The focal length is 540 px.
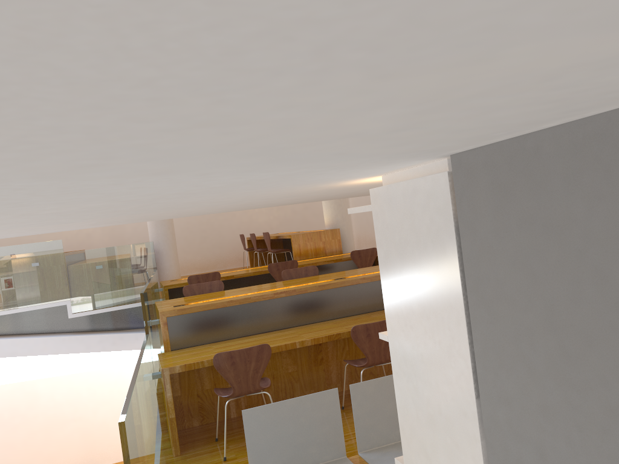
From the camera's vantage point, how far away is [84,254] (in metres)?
6.80

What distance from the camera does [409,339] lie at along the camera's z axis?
1226 mm

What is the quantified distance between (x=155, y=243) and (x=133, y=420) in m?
6.72

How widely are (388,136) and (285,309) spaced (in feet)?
12.8

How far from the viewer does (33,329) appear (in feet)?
22.2

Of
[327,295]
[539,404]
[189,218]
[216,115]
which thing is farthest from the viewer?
[189,218]

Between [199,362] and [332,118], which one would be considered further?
[199,362]

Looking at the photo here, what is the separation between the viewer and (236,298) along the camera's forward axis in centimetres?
431

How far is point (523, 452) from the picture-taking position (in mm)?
892

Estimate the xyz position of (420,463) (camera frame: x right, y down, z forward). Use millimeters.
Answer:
(259, 541, 1254)

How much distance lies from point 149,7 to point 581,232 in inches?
26.5

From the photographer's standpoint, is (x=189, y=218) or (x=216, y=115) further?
(x=189, y=218)

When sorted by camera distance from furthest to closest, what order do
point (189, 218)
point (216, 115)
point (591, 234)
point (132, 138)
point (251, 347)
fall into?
point (189, 218)
point (251, 347)
point (591, 234)
point (132, 138)
point (216, 115)

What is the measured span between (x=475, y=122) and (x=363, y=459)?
7.27 feet

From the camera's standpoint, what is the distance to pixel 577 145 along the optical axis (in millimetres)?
706

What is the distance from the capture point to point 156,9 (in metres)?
0.20

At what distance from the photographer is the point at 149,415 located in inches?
128

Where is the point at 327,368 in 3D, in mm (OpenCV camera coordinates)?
(154, 1147, 4490)

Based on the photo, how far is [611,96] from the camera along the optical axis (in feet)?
1.79

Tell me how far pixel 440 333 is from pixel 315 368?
11.5 ft

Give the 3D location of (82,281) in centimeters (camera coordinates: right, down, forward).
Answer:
(-287, 62, 678)

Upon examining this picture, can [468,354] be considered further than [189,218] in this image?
No

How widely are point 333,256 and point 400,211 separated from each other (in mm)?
6465
